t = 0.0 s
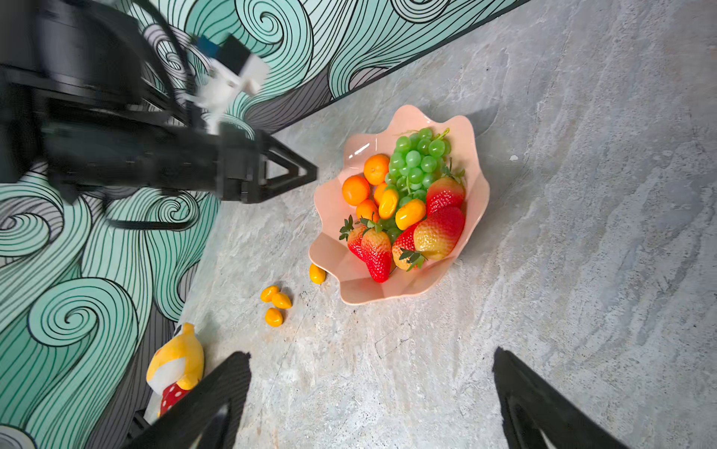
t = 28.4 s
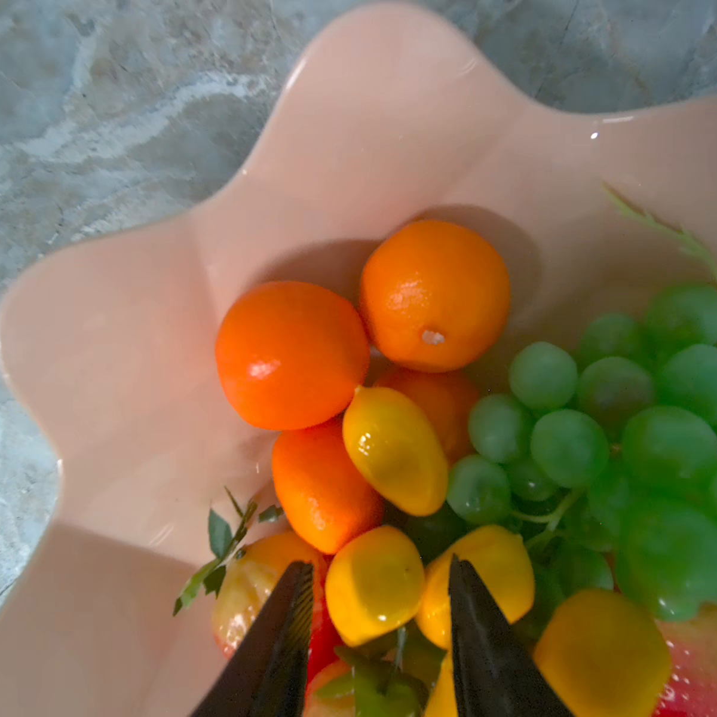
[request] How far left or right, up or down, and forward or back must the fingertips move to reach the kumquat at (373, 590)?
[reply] Right by 0 mm, down by 14 mm, forward by 8 mm
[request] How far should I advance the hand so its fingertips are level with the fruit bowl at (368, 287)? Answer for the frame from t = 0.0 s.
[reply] 173 mm
